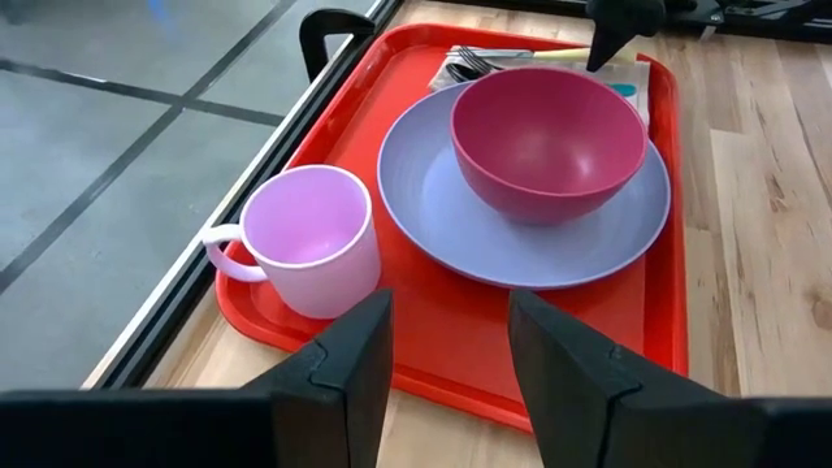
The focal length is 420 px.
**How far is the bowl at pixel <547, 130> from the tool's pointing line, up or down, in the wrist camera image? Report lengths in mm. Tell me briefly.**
Moving 17 mm up aligns it.

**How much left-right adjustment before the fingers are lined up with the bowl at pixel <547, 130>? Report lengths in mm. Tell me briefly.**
107 mm right, more or less.

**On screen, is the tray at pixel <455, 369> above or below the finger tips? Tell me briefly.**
The tray at pixel <455, 369> appears below the finger tips in the shot.

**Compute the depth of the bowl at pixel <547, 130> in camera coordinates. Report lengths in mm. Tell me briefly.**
The depth is 384 mm.

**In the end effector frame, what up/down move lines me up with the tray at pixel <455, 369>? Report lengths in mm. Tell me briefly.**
A correction of 136 mm down.

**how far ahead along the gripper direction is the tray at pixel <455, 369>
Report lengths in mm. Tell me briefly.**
Looks like 154 mm.

